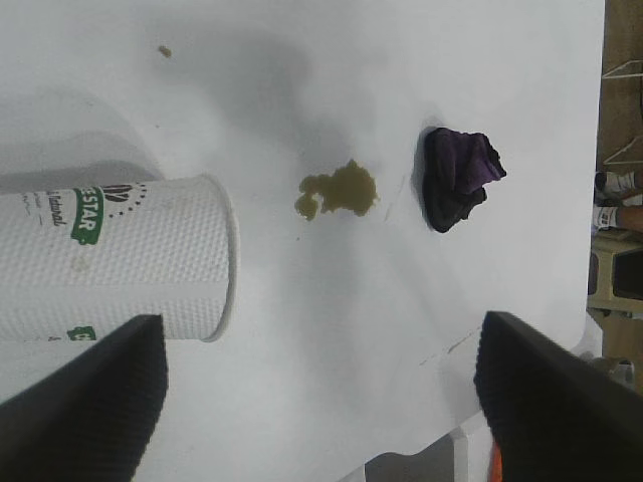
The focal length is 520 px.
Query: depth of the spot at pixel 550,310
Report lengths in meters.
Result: 0.689 meters
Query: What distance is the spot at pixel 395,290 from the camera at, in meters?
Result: 0.459 meters
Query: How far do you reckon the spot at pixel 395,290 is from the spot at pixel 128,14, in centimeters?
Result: 29.8 centimeters
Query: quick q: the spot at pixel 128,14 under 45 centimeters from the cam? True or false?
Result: true
